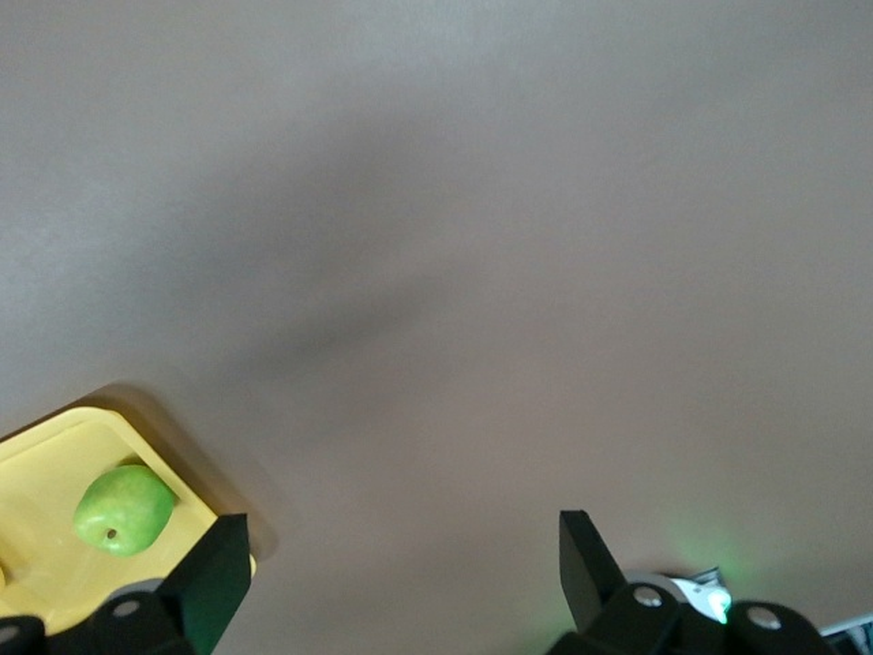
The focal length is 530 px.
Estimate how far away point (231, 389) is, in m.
0.501
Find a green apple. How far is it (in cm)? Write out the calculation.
Location: (126, 508)
Edge pixels: (87, 488), (162, 531)
Span in the image = sqrt((162 - 87)**2 + (531 - 488)**2) = 86 px
Physical span ~ 7.8 cm
Depth = focal length * physical span / span in the image = 530 * 7.8 / 86 = 48.1 cm
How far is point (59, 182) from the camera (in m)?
0.408
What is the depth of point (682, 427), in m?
0.555
